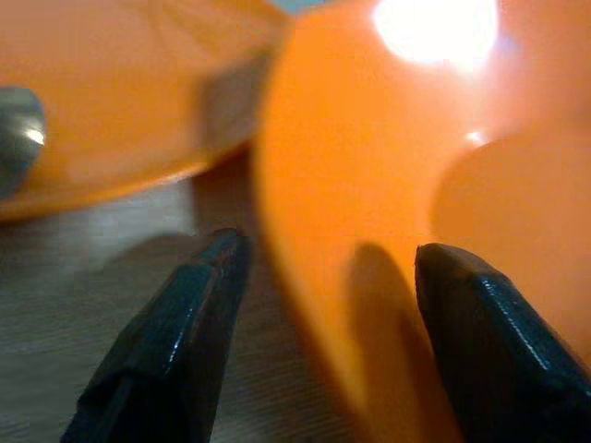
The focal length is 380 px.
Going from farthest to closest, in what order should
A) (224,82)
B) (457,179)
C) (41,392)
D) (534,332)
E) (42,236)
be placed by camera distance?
(224,82) > (457,179) > (42,236) > (41,392) > (534,332)

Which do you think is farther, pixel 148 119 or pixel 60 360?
pixel 148 119

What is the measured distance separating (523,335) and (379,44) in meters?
0.116

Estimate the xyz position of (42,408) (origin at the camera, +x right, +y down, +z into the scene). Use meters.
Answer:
(-0.062, 0.044, 0.090)

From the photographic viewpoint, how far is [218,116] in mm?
164

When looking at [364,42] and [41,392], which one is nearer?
[41,392]

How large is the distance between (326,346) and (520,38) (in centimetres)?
14.3

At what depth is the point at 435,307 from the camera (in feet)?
0.287

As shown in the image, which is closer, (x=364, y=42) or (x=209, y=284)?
(x=209, y=284)

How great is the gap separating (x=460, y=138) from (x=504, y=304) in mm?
102

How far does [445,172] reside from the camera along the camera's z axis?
0.147 meters

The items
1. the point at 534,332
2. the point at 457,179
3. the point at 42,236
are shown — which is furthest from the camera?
the point at 457,179

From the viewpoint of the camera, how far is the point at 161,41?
19.4cm

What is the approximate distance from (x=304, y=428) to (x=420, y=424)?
3.2 cm

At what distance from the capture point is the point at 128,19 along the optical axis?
0.661 feet

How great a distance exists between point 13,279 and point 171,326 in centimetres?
7.5

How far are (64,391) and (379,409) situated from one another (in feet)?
0.252

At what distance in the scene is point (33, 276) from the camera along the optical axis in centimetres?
10.9

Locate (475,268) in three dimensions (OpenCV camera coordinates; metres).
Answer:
(0.037, 0.009, 0.079)

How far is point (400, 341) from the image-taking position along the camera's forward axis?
0.091 metres

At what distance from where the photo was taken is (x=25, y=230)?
0.382 ft

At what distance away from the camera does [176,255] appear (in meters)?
0.120

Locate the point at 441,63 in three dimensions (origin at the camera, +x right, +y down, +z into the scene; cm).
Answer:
(5.6, -6.3, 14.6)
